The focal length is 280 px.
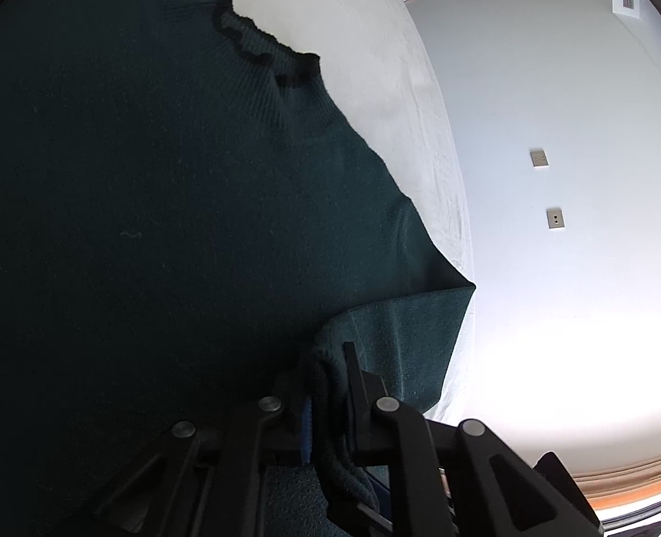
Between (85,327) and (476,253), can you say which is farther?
(476,253)

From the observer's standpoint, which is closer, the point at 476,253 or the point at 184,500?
the point at 184,500

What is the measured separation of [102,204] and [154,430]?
8.3 centimetres

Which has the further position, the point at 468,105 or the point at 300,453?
the point at 468,105

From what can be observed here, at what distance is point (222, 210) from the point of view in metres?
0.112

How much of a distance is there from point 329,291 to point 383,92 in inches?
11.33

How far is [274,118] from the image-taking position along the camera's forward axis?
14.1 centimetres

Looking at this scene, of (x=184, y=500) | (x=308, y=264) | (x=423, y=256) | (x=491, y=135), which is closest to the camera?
(x=184, y=500)

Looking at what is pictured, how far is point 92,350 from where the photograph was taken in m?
0.065

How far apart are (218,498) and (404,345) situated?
7.30 inches

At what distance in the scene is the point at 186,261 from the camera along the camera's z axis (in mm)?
99

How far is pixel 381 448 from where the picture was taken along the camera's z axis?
6.3 centimetres

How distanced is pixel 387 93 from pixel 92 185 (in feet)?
1.210

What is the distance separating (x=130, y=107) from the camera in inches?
2.86

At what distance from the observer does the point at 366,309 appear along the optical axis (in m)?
0.184

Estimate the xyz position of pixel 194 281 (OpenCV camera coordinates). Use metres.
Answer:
(-0.053, 0.005, 0.101)

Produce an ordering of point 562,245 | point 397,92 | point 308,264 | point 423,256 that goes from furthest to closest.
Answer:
point 562,245 → point 397,92 → point 423,256 → point 308,264

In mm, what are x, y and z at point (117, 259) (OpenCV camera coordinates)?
(-71, -4, 75)

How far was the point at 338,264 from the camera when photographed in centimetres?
17.8

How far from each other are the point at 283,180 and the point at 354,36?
0.288 metres

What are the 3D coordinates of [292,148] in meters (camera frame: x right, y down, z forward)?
(-0.022, -0.069, 0.151)

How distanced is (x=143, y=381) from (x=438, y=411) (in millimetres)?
430

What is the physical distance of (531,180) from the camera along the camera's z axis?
3.456 feet
